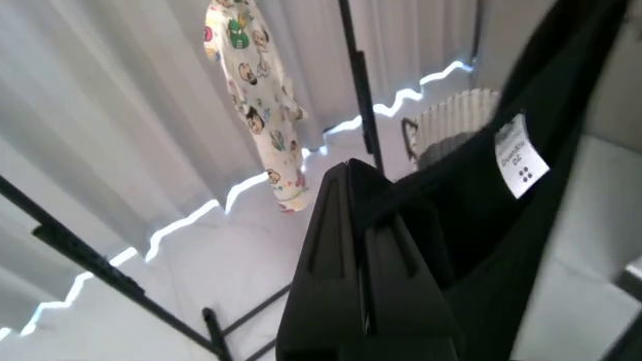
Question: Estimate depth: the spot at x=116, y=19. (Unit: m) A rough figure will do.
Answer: roughly 1.09 m

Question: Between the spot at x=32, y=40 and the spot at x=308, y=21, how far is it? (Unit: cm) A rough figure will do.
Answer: roughly 96 cm

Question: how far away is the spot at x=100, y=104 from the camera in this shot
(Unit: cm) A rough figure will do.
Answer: roughly 119 cm

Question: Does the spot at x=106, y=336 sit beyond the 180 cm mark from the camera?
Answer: no

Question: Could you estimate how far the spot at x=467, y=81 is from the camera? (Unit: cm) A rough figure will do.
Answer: roughly 184 cm

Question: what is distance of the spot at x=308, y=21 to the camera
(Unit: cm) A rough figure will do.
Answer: roughly 141 cm

